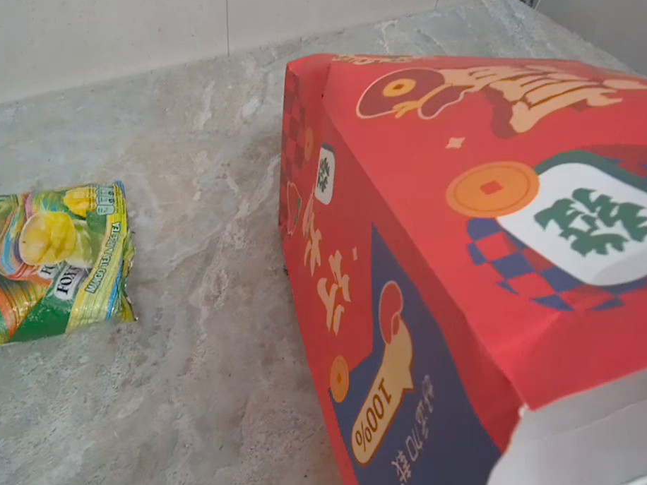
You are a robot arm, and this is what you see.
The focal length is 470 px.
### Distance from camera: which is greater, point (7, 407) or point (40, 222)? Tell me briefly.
Point (40, 222) is more distant.

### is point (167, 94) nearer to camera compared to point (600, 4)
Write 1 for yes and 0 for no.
1

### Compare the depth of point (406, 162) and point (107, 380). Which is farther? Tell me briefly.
Point (107, 380) is deeper.

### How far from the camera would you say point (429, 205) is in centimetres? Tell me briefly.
The camera is 15.0 centimetres from point (429, 205).

